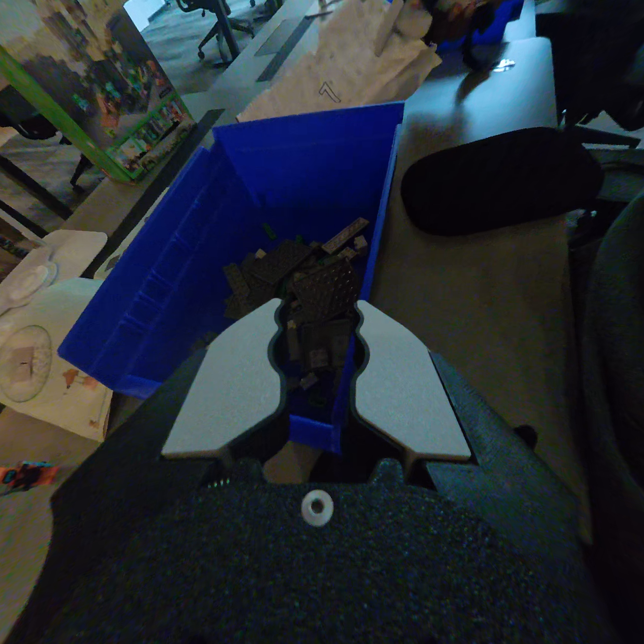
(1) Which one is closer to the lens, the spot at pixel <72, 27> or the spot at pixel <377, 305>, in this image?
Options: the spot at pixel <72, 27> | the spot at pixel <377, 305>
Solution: the spot at pixel <377, 305>
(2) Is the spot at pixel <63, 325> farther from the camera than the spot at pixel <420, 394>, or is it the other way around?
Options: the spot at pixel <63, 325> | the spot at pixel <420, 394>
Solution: the spot at pixel <63, 325>
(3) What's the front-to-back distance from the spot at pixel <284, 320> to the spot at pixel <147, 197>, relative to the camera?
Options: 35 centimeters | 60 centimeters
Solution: 35 centimeters
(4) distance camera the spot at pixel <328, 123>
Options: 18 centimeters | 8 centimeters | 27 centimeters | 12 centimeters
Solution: 27 centimeters
